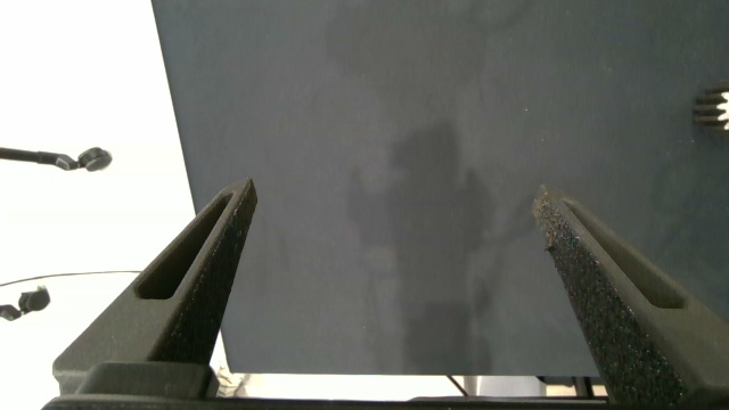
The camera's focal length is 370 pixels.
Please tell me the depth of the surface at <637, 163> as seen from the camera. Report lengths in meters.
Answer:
0.299 m
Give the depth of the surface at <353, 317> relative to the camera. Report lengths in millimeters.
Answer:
369 mm
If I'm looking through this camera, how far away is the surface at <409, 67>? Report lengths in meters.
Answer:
0.312 m
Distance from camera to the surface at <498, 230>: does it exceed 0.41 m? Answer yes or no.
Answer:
no
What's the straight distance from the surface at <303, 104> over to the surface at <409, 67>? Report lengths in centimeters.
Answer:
9.8 cm
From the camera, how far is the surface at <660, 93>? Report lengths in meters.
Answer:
0.287 m
